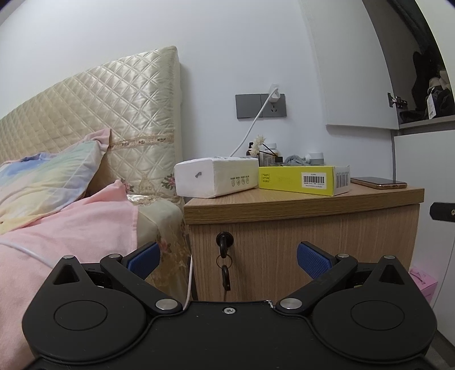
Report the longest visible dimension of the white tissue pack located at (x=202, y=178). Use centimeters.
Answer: roughly 15.2 cm
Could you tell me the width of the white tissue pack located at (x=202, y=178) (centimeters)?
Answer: roughly 5.6 cm
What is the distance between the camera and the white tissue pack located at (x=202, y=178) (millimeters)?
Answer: roughly 311 mm
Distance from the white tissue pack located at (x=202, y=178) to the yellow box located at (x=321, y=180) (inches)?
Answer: roughly 6.7 in
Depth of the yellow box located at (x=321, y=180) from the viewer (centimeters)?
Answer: roughly 27.4 cm
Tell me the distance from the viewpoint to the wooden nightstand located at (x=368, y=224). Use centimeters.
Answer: roughly 27.3 cm
